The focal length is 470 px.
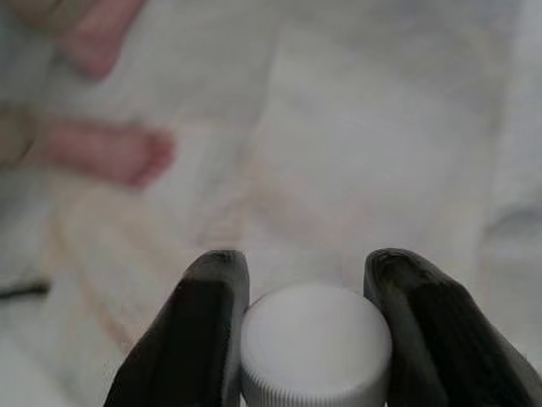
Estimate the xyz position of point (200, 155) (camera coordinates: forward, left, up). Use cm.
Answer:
(71.7, 10.7, 7.3)

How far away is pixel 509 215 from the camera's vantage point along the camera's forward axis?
60.0 cm

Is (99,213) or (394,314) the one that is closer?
(394,314)

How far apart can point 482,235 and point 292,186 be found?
0.26 metres

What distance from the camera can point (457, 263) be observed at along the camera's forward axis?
601mm

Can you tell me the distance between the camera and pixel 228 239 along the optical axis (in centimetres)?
67.2

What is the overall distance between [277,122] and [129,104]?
26.5 cm

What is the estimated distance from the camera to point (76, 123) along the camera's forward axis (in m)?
0.76

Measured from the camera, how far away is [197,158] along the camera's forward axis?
0.72 meters

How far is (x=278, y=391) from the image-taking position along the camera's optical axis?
0.234 ft

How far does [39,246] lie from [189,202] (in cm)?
29.4

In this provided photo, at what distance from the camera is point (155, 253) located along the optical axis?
709 millimetres

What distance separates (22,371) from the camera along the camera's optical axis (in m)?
0.76

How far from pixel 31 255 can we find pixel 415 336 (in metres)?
0.85

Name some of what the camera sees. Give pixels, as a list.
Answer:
- water bottle [315, 370]

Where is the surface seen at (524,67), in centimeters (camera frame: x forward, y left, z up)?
(63.7, -34.1, 18.3)

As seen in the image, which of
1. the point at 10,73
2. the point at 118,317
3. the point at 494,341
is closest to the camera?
the point at 494,341
